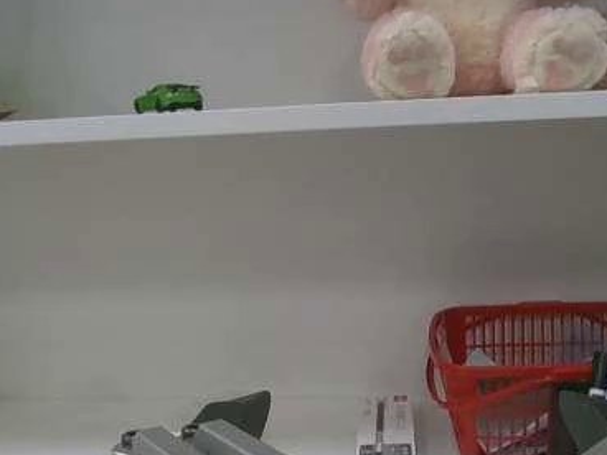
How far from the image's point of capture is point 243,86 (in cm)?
73.3

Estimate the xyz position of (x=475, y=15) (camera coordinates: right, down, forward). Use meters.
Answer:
(0.142, -0.175, 0.529)

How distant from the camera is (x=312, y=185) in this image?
0.738 meters

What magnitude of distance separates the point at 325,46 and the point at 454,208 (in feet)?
0.734

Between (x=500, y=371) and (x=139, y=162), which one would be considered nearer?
(x=500, y=371)

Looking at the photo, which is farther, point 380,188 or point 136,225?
point 136,225

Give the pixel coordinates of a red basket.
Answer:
(563, 365)

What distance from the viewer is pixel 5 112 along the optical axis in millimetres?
711

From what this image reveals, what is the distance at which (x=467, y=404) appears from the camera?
564 millimetres

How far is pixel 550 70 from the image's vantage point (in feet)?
1.529

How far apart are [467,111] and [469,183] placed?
0.834 feet

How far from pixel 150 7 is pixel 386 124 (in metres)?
0.384

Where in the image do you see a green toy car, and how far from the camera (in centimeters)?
(169, 98), 57.3 centimeters

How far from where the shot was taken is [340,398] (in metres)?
0.775

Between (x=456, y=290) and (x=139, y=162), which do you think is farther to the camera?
(x=139, y=162)

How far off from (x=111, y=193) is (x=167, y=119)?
1.025 feet

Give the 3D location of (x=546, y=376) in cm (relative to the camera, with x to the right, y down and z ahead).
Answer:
(20.8, 12.8, 53.0)

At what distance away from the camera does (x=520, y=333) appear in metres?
0.707

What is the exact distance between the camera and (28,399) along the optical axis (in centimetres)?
86.6
